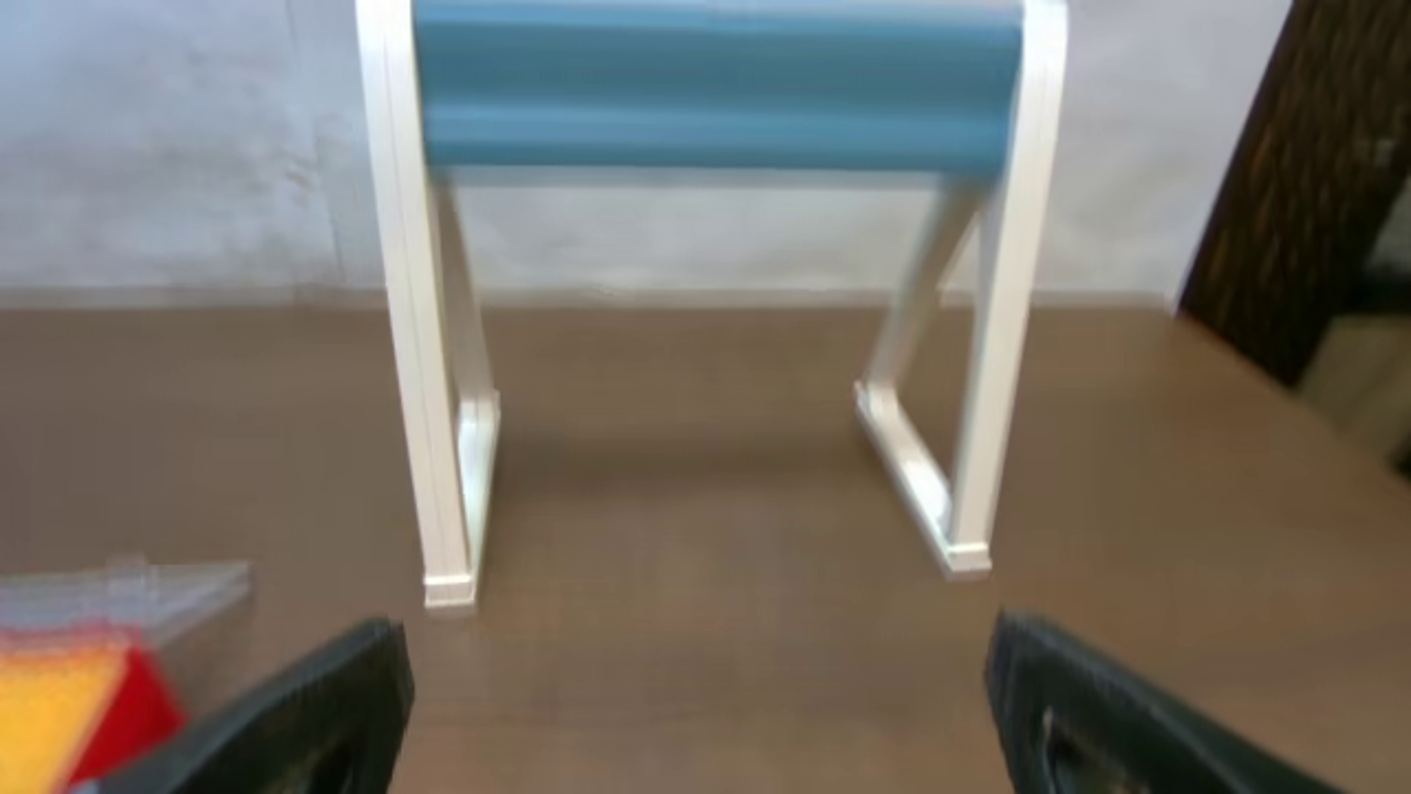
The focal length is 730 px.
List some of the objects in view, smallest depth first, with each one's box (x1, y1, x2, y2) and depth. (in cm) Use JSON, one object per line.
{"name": "red and yellow box", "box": [0, 631, 185, 794], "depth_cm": 25.7}
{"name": "white metal stand", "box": [357, 0, 1067, 607], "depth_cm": 34.1}

